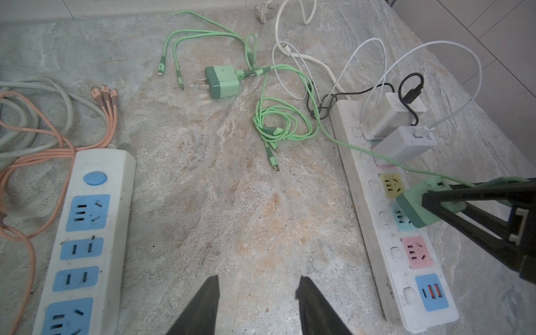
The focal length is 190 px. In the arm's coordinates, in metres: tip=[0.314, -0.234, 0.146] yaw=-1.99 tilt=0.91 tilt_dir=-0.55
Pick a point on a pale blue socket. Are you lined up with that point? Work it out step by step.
Pale blue socket: pixel (397, 217)
Spot straight below the gripper: (236, 278)
Gap right in the image ≈ 0.212 m
Gap up in the image ≈ 0.067 m
Image right, in the arm's axes = (cos(yaw), sin(yaw)) = (cos(-1.99), sin(-1.99)) = (-0.407, -0.913)
Image up, in the arm's axes = (-sin(yaw), cos(yaw)) = (0.913, -0.407)
Move = gap right × image right + gap up × image up = 0.212 × (-0.407, -0.913) + 0.067 × (0.913, -0.407) = (-0.025, -0.221) m
New position = tip + move = (0.314, -0.234) + (-0.025, -0.221) = (0.289, -0.455) m
Distance to move = √((-0.025)² + (-0.221)²) = 0.222 m
Lined up (within 0.02 m)? 0.222 ≥ 0.02, so no
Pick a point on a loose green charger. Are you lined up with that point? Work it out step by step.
Loose green charger: pixel (223, 81)
Spot straight below the gripper: (236, 278)
Gap right in the image ≈ -0.034 m
Gap up in the image ≈ 0.253 m
Image right, in the arm's axes = (cos(yaw), sin(yaw)) = (cos(-1.99), sin(-1.99)) = (-0.407, -0.913)
Image up, in the arm's axes = (-sin(yaw), cos(yaw)) = (0.913, -0.407)
Move = gap right × image right + gap up × image up = -0.034 × (-0.407, -0.913) + 0.253 × (0.913, -0.407) = (0.245, -0.072) m
New position = tip + move = (0.314, -0.234) + (0.245, -0.072) = (0.559, -0.306) m
Distance to move = √(0.245² + (-0.072)²) = 0.255 m
Lined up (within 0.02 m)? 0.255 ≥ 0.02, so no
